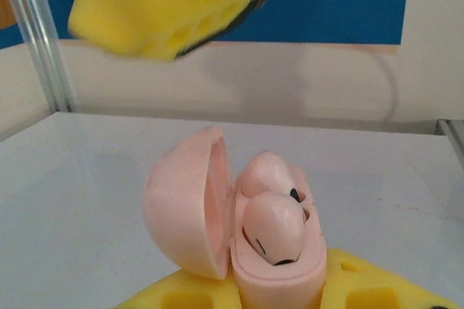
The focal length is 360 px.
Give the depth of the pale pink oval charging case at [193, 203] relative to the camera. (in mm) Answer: Looks like 65 millimetres.
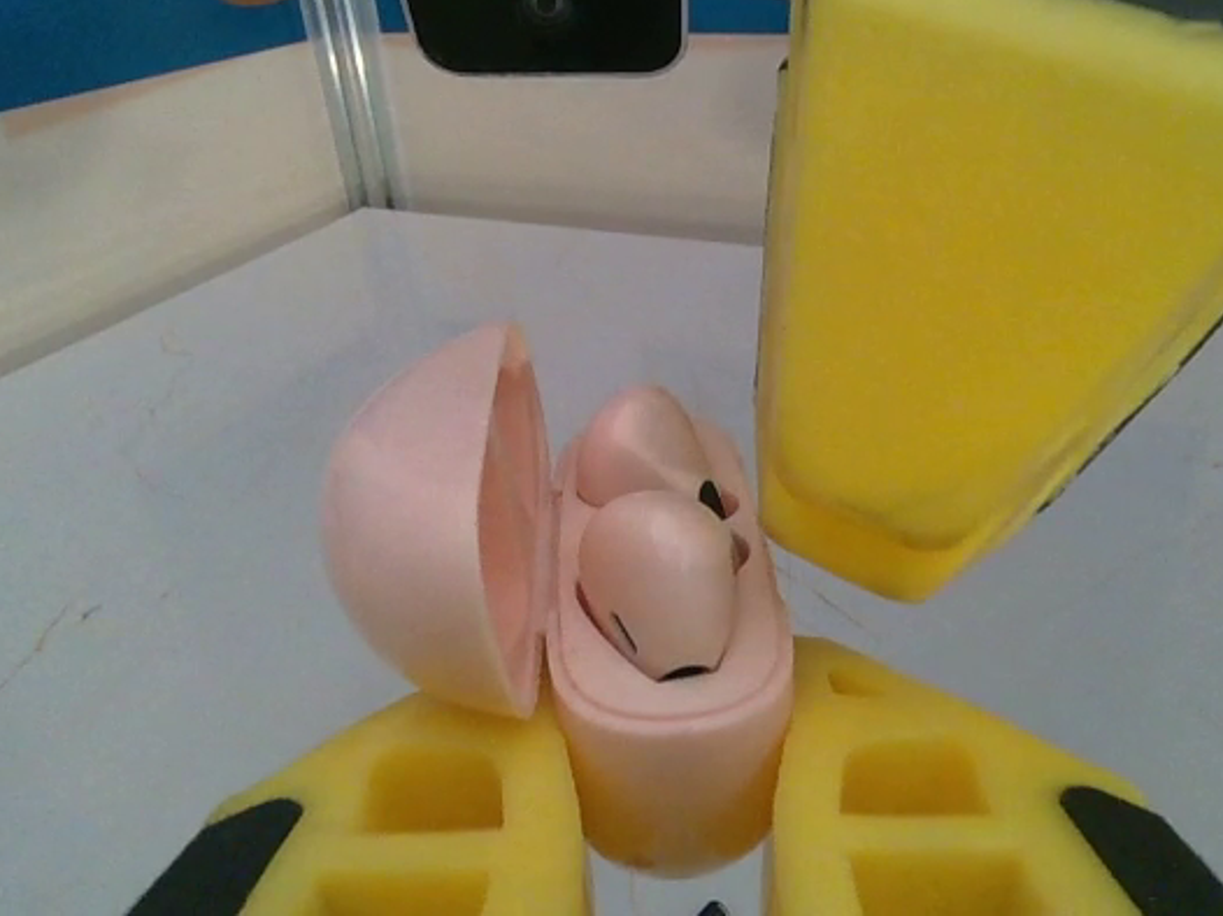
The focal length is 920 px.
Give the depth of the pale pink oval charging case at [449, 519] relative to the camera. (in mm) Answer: Looks like 66 millimetres.
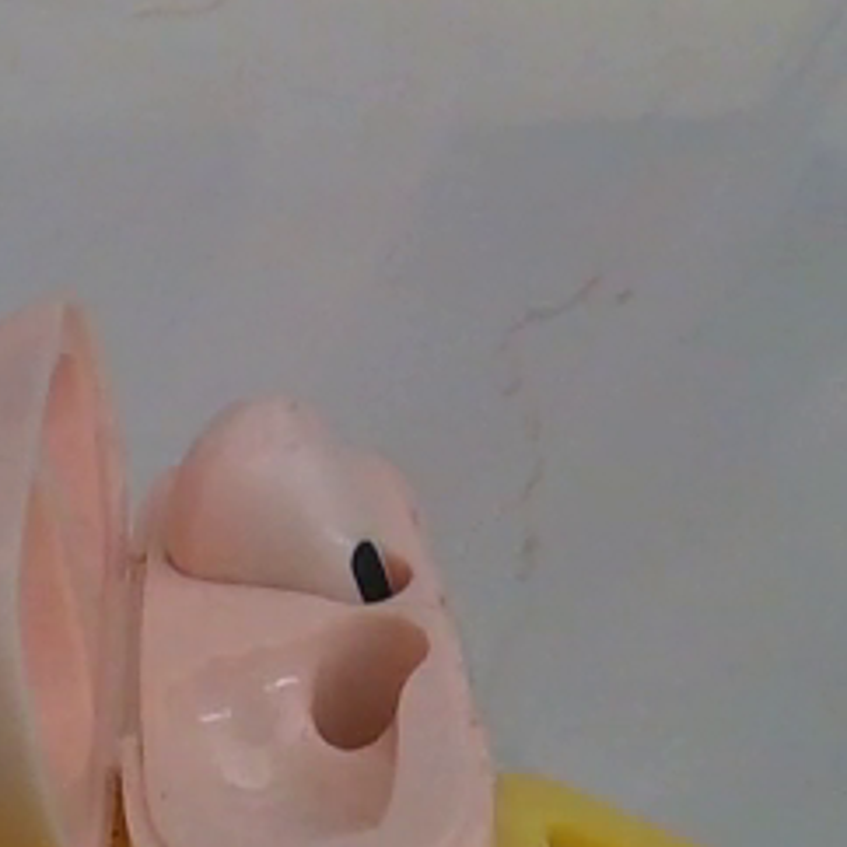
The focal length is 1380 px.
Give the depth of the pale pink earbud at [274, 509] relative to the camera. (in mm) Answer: Looks like 89 millimetres.
